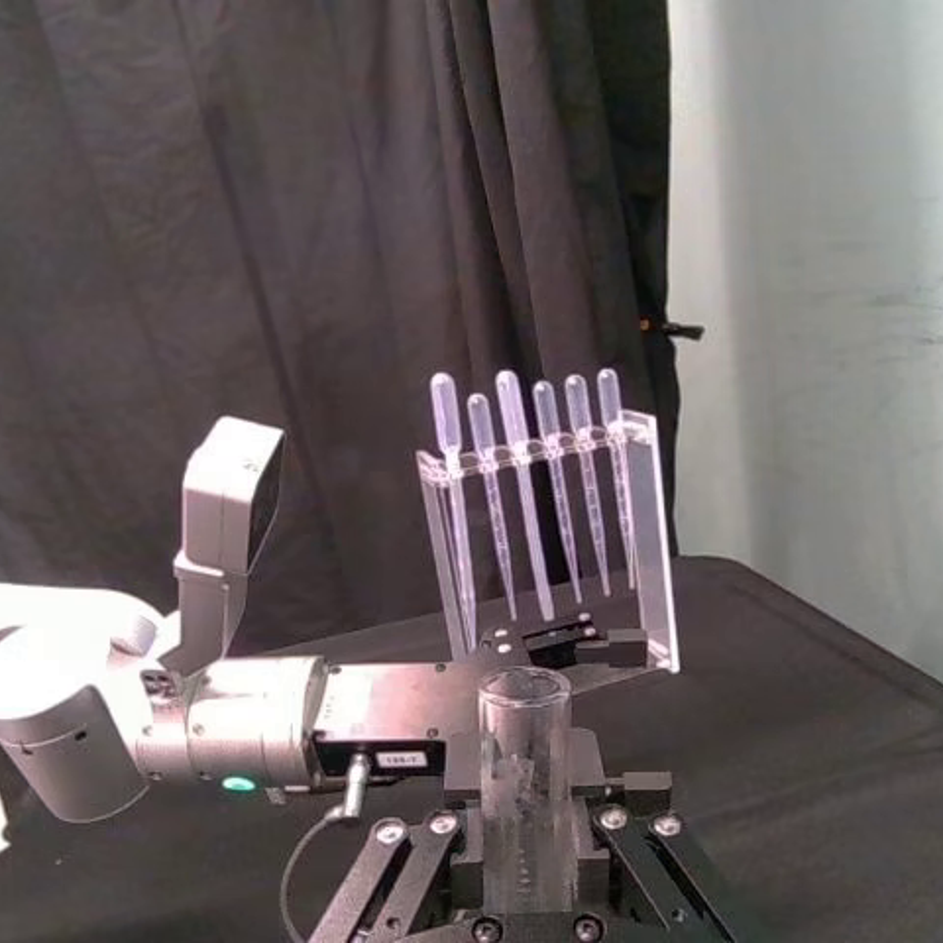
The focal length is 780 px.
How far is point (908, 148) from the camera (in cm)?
78.2
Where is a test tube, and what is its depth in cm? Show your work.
Position in the image: (543, 712)
Opposite edges: (482, 790), (569, 788)
Apparent size = √((569 − 482)² + (790 − 788)²) = 87 px
Real size ≈ 1.7 cm
Depth = focal length × real size ÷ apparent size = 780 × 1.7 ÷ 87 = 15.2 cm
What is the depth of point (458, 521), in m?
0.523
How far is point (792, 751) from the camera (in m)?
0.464
